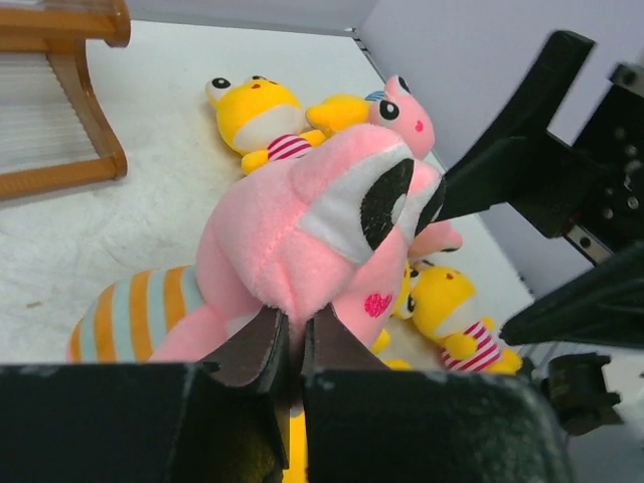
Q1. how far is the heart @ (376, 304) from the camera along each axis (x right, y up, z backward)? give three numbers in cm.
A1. (2.3, -2.4, -16.1)

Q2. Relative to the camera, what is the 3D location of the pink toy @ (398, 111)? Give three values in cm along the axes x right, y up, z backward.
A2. (10.2, 17.4, -51.0)

